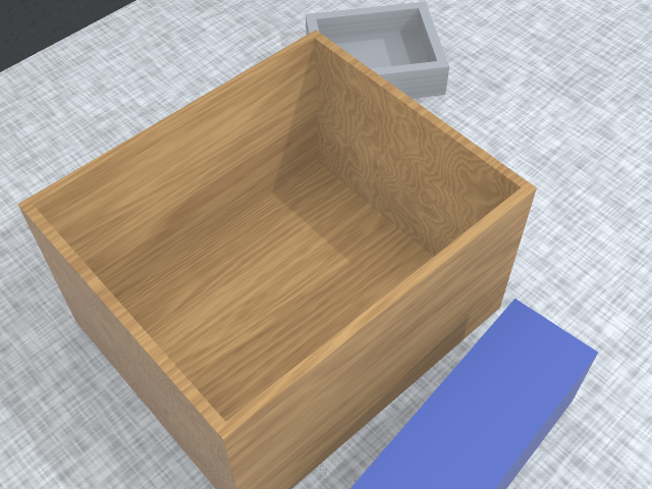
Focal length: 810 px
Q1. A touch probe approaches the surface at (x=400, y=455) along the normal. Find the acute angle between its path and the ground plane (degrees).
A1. 90

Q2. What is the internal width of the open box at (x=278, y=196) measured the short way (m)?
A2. 0.117

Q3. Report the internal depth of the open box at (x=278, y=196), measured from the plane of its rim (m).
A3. 0.081

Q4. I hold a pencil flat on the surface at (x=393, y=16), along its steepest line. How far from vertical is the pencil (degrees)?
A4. 1

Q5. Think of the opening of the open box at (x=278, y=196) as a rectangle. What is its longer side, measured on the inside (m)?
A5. 0.141

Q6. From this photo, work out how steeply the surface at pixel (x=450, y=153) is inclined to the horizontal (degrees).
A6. 90

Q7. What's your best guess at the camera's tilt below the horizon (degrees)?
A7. 53

